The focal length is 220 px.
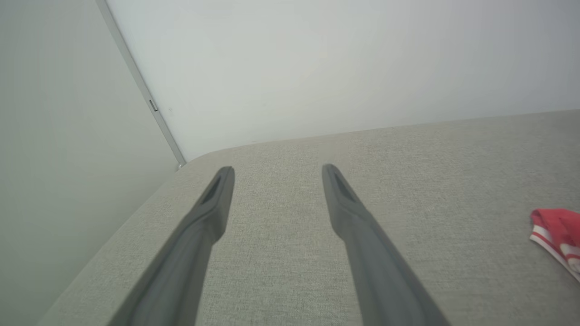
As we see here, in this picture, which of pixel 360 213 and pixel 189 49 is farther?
pixel 189 49

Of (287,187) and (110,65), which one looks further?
(110,65)

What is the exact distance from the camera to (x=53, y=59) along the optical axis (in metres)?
0.435

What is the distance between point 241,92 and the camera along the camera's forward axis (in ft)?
2.072

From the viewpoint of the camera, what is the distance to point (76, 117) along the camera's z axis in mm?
477

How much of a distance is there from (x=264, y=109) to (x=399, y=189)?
465 millimetres

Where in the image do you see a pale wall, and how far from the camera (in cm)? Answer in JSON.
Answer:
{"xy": [317, 67], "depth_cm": 56.4}

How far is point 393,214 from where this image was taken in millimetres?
239

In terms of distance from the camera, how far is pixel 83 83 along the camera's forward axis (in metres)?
0.493

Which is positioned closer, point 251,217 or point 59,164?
point 251,217

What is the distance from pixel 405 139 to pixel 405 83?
24.6cm

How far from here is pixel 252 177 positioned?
37.0 centimetres

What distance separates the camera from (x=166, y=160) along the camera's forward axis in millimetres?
726

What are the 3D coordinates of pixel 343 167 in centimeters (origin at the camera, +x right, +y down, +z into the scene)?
(8.1, 1.7, 33.7)

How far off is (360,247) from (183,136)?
0.779 m

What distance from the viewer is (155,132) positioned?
692 mm

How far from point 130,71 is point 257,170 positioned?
0.531 metres

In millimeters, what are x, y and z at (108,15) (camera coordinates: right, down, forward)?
(-481, -374, 562)
